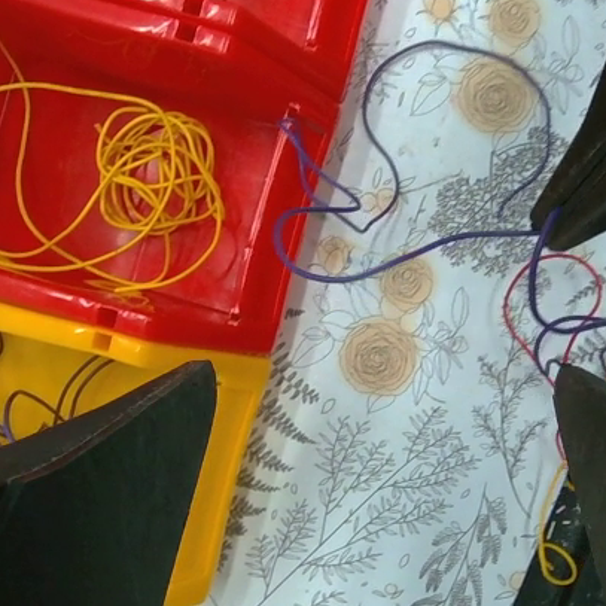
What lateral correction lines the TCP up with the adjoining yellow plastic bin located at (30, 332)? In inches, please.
The lateral offset of the adjoining yellow plastic bin located at (30, 332) from the gripper fingertips is 5.3 inches left.
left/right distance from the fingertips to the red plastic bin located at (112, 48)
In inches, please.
I need to move sideways to line up with the red plastic bin located at (112, 48), and the move is 4.5 inches left.
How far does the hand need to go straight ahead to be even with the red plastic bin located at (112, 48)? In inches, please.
To be level with the red plastic bin located at (112, 48), the gripper must still advance 6.0 inches.
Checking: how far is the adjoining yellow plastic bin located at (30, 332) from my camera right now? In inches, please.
The adjoining yellow plastic bin located at (30, 332) lies at roughly 8.6 inches from the camera.
